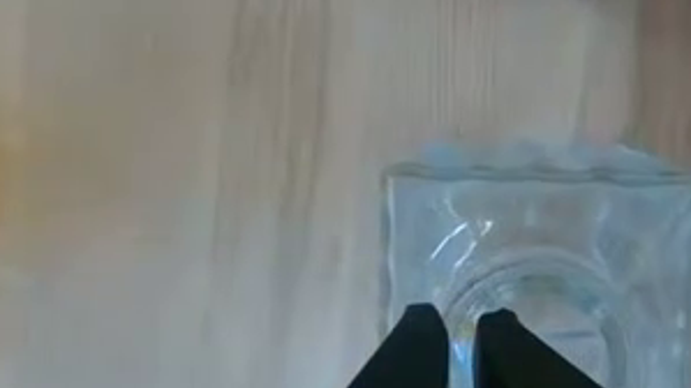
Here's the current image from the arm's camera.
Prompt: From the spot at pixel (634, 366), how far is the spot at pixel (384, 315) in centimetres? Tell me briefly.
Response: Best guess: 7.3 centimetres.

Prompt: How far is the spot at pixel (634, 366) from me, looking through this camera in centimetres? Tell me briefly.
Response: I'd say 20.3 centimetres.

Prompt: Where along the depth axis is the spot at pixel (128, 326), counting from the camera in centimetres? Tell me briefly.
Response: Approximately 18.9 centimetres.

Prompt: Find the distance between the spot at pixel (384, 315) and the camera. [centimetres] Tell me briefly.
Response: Approximately 19.4 centimetres.

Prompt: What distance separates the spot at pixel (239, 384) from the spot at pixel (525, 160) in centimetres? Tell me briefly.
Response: About 9.4 centimetres, straight-line.

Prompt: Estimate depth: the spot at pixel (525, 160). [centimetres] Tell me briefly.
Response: Its depth is about 19.0 centimetres.

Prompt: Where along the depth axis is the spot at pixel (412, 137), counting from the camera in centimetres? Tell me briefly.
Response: 18.6 centimetres.

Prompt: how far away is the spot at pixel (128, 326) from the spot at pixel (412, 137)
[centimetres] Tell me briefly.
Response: It comes to 8.5 centimetres.

